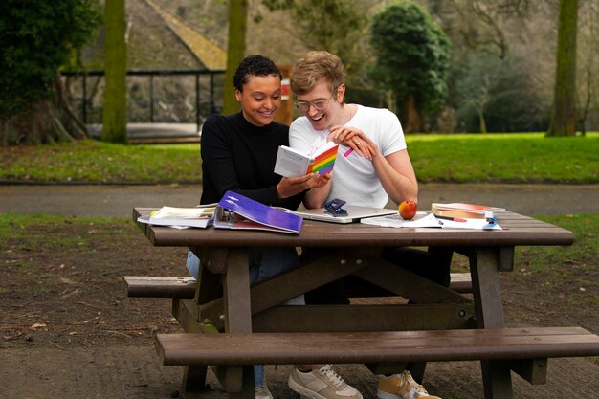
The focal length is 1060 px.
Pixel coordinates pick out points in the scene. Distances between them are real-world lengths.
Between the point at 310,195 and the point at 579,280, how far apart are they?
3.65 metres

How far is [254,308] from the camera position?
186 inches

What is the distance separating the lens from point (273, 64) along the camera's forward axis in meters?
5.21

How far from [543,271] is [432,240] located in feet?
14.4

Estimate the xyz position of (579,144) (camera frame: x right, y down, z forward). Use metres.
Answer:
(5.60, -1.09, 21.20)

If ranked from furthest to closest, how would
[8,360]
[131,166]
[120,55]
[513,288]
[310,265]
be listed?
[120,55], [131,166], [513,288], [8,360], [310,265]

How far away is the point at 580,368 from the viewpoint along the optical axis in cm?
583

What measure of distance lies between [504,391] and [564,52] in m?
22.6

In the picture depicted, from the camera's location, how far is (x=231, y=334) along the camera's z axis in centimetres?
429

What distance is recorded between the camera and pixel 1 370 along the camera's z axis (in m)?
5.41

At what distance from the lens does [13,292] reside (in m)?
7.35

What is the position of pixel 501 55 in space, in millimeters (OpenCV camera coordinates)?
(9735, -6904, 50938)

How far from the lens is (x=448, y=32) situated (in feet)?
172

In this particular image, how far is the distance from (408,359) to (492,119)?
47351mm

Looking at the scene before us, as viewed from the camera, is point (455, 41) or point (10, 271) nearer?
point (10, 271)

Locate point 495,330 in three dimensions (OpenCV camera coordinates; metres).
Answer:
(0.85, 0.57, 4.61)

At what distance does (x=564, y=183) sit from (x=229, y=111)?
7681 mm

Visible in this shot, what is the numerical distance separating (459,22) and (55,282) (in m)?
46.8

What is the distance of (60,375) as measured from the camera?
537 cm

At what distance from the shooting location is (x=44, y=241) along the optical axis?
9695 mm

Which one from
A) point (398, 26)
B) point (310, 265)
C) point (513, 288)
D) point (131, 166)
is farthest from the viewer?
point (398, 26)

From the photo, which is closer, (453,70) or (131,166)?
(131,166)

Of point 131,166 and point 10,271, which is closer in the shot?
point 10,271
